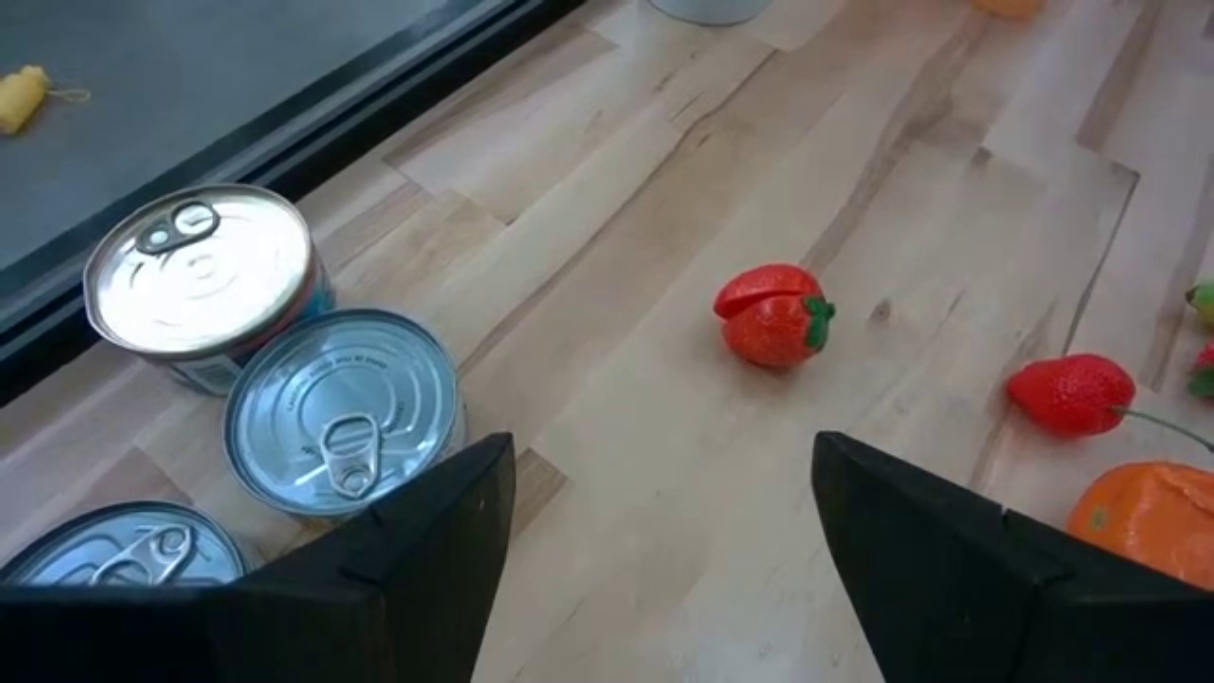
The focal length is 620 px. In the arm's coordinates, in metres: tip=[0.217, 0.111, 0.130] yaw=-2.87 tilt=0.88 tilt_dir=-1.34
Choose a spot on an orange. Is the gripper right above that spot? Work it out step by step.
Orange: at (1148, 522)
Going straight down, the gripper lands at: (622, 590)
Offset right in the picture ≈ 0.182 m
Offset up in the picture ≈ 0.017 m
Picture right, in the arm's axes = (cos(yaw), sin(yaw)) = (cos(-2.87), sin(-2.87)) = (-0.963, -0.268)
Picture up, in the arm's axes = (-sin(yaw), cos(yaw)) = (0.268, -0.963)
Move = offset right · picture right + offset up · picture up = 0.182 · (-0.963, -0.268) + 0.017 · (0.268, -0.963) = (-0.171, -0.065) m
Goal = tip + move = (0.217, 0.111) + (-0.171, -0.065) = (0.046, 0.046) m
Distance to move = √((-0.171)² + (-0.065)²) = 0.183 m
Lined up (within 0.02 m)? 0.183 ≥ 0.02, so no
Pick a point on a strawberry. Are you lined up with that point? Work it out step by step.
Strawberry: at (1072, 395)
Going straight down, the gripper lands at: (622, 590)
Offset right in the picture ≈ 0.190 m
Offset up in the picture ≈ 0.075 m
Picture right, in the arm's axes = (cos(yaw), sin(yaw)) = (cos(-2.87), sin(-2.87)) = (-0.963, -0.268)
Picture up, in the arm's axes = (-sin(yaw), cos(yaw)) = (0.268, -0.963)
Move = offset right · picture right + offset up · picture up = 0.190 · (-0.963, -0.268) + 0.075 · (0.268, -0.963) = (-0.163, -0.123) m
Goal = tip + move = (0.217, 0.111) + (-0.163, -0.123) = (0.054, -0.012) m
Distance to move = √((-0.163)² + (-0.123)²) = 0.204 m
Lined up (within 0.02 m)? 0.204 ≥ 0.02, so no
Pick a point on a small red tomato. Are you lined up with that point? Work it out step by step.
Small red tomato: at (772, 317)
Going straight down, the gripper lands at: (622, 590)
Offset right in the picture ≈ 0.062 m
Offset up in the picture ≈ 0.103 m
Picture right, in the arm's axes = (cos(yaw), sin(yaw)) = (cos(-2.87), sin(-2.87)) = (-0.963, -0.268)
Picture up, in the arm's axes = (-sin(yaw), cos(yaw)) = (0.268, -0.963)
Move = offset right · picture right + offset up · picture up = 0.062 · (-0.963, -0.268) + 0.103 · (0.268, -0.963) = (-0.032, -0.116) m
Goal = tip + move = (0.217, 0.111) + (-0.032, -0.116) = (0.185, -0.005) m
Distance to move = √((-0.032)² + (-0.116)²) = 0.120 m
Lined up (within 0.02 m)? 0.120 ≥ 0.02, so no
